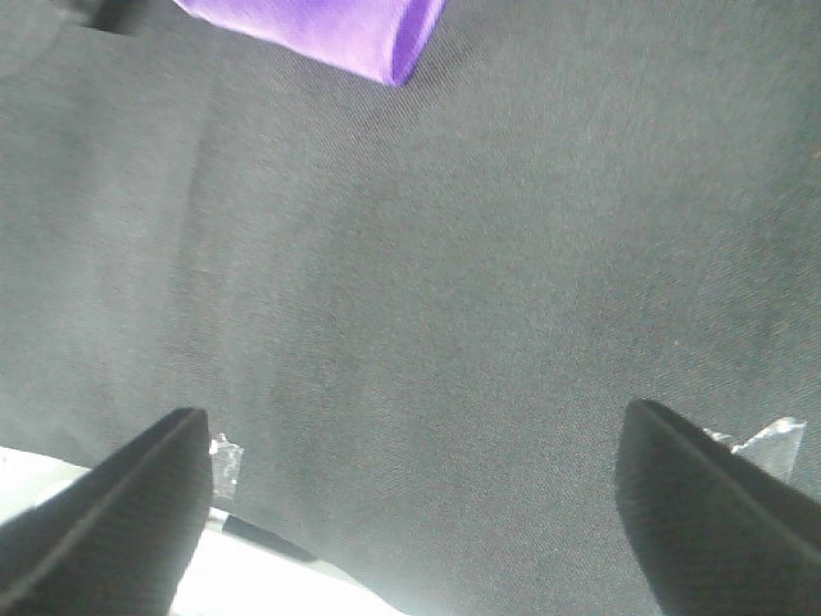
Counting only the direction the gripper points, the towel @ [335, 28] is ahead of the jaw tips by 10.2 in.
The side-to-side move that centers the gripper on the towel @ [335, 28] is 1.3 in left.
